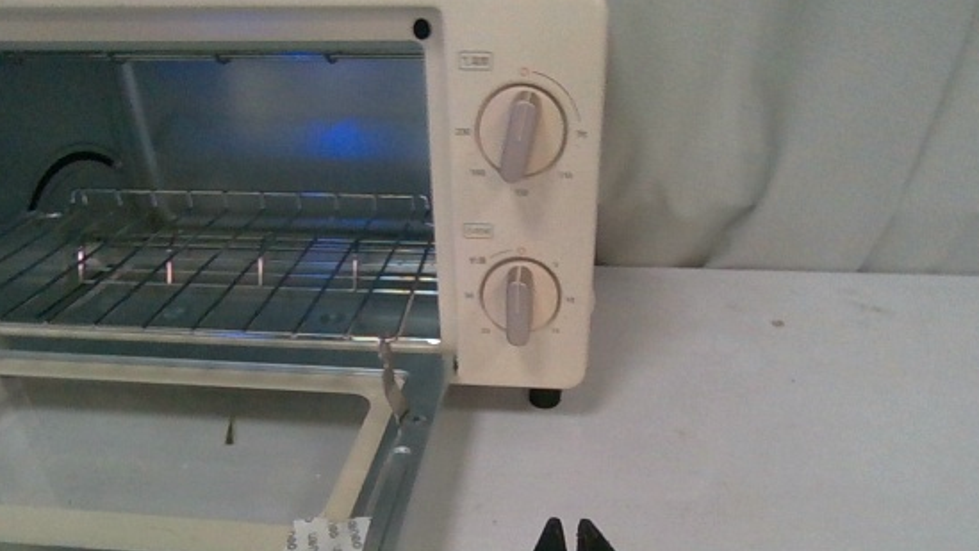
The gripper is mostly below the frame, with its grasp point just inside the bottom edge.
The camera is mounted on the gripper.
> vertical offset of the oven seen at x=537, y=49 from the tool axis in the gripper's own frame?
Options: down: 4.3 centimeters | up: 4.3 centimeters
up: 4.3 centimeters
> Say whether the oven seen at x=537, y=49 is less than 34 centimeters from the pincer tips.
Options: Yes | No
Yes
